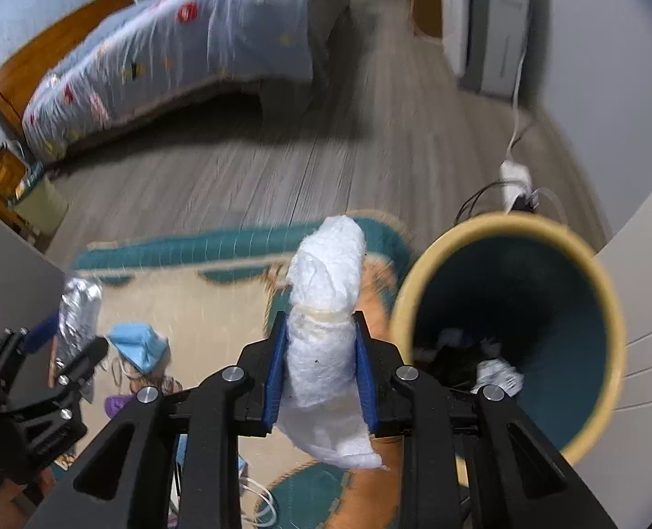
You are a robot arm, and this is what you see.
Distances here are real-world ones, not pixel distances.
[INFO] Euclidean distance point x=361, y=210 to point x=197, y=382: 47.9 cm
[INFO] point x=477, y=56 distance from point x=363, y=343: 105.1 cm
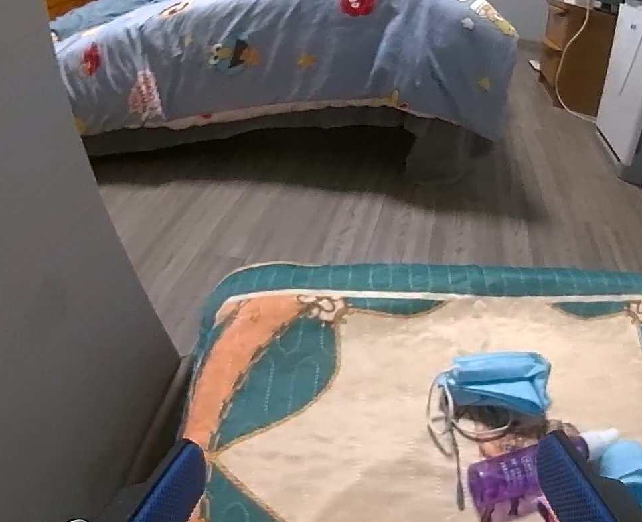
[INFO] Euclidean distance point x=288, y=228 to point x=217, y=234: 16.4 cm
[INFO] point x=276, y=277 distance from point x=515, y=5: 335.7 cm
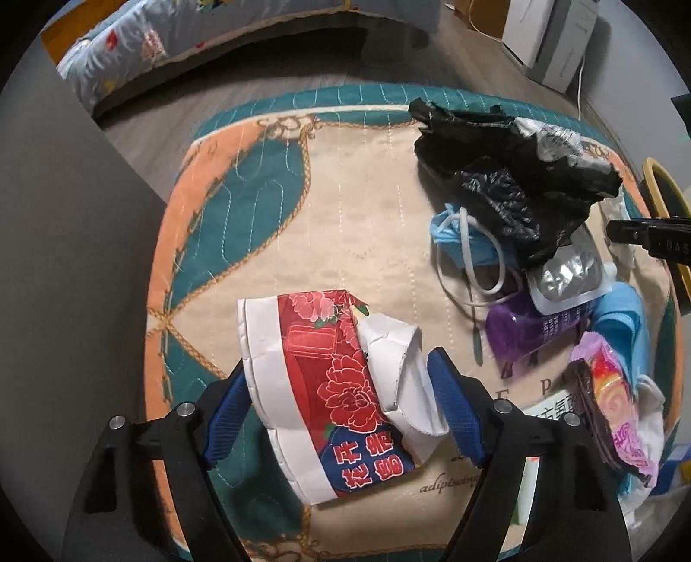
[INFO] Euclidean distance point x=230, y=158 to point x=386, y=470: 21.8 cm
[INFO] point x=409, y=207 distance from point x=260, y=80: 81.0 cm
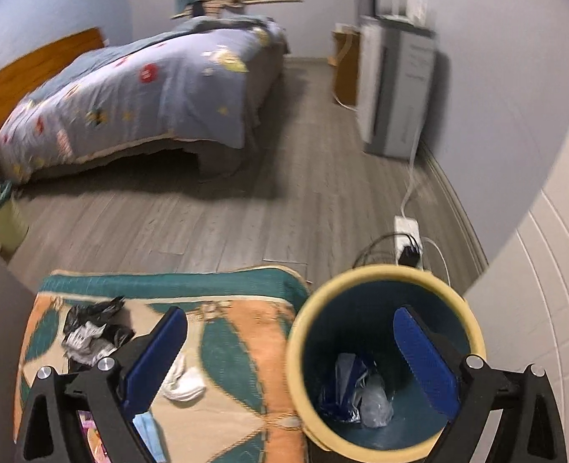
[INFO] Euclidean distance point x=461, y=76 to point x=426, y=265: 67.1 cm
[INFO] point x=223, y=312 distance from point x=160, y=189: 78.8 cm
